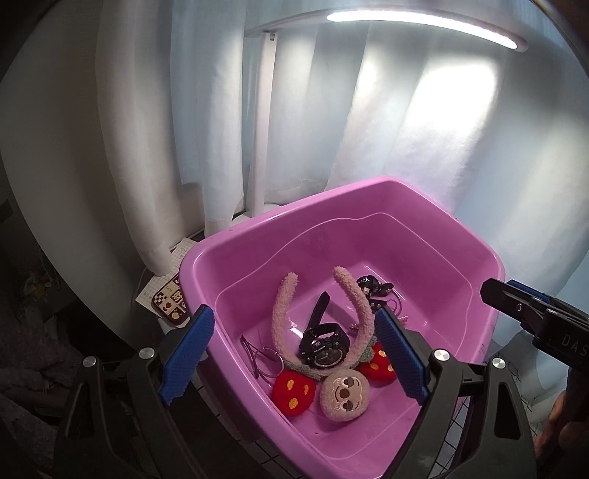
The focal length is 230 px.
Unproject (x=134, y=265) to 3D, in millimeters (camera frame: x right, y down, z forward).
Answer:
(-341, 39, 391)

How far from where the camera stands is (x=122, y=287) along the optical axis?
389 mm

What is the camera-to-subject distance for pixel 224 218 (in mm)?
403

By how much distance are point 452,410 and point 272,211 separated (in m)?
0.227

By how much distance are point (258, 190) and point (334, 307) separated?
26.5 centimetres

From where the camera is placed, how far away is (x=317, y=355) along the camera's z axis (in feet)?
0.870

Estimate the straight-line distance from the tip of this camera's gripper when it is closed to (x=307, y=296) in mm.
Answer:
254

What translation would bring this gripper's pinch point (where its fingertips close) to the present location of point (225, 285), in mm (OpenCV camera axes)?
(-75, 7, 103)

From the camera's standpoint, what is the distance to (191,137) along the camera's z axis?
0.310 metres

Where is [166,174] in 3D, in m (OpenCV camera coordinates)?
(-0.226, -0.126, 0.335)

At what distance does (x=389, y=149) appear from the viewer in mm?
383

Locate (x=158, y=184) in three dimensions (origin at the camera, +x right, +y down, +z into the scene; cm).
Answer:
(-23.5, -10.7, 32.6)

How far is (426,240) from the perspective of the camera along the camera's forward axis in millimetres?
331

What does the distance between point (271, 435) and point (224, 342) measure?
68mm

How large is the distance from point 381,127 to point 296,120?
162 millimetres

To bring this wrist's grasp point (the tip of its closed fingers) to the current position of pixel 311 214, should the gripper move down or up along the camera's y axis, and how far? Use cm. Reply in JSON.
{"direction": "up", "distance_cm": 7.3}

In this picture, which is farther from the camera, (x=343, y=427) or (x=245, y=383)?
(x=343, y=427)

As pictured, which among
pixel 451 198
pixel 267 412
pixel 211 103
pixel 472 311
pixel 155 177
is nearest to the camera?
pixel 267 412

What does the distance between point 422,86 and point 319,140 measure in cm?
25.3

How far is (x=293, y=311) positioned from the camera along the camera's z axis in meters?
0.358

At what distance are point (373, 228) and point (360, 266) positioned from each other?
0.091m

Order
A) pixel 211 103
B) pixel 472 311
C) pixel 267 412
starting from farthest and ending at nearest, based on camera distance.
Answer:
pixel 211 103, pixel 472 311, pixel 267 412

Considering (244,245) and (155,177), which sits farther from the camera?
(155,177)

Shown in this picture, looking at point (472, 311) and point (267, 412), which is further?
point (472, 311)

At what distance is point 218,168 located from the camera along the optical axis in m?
0.324

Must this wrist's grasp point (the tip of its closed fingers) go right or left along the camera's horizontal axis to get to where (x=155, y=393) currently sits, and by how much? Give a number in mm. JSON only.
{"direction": "left", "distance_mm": 44}

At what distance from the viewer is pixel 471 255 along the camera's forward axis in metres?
0.270
